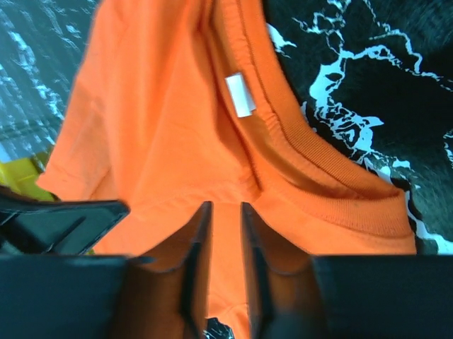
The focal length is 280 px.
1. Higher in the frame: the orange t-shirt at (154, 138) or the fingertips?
The orange t-shirt at (154, 138).
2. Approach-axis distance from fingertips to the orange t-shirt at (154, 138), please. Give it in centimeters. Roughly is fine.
Approximately 8 cm.
